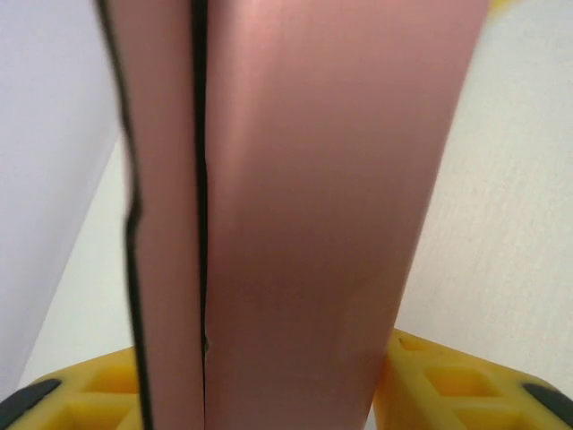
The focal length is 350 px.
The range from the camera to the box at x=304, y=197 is 6.1 centimeters.
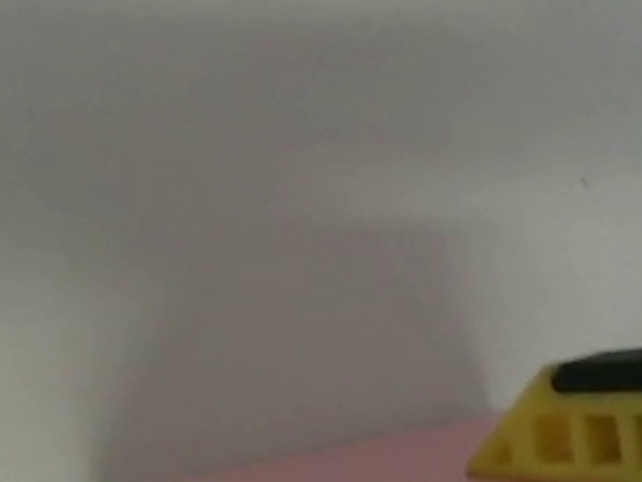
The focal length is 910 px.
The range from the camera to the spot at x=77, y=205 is 24.2 centimeters.
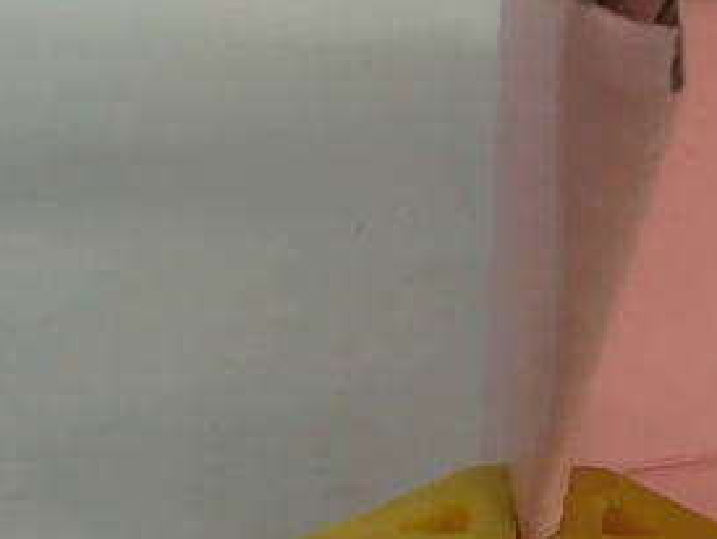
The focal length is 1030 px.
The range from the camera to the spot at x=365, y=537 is 8.1 centimeters.
